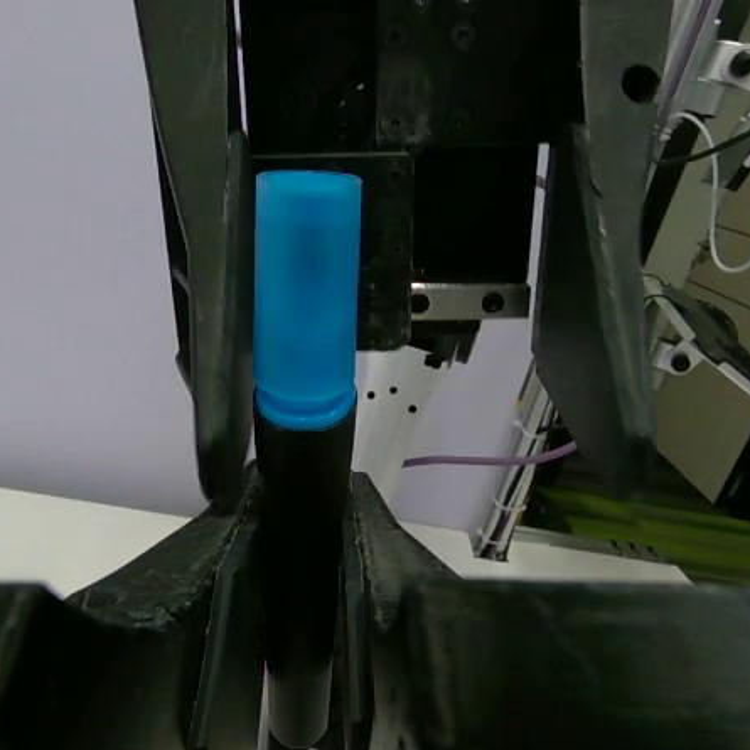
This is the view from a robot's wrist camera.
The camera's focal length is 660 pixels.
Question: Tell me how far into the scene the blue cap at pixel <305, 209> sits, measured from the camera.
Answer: Roughly 9 cm

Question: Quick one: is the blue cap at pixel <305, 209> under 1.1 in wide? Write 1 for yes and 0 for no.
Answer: 1

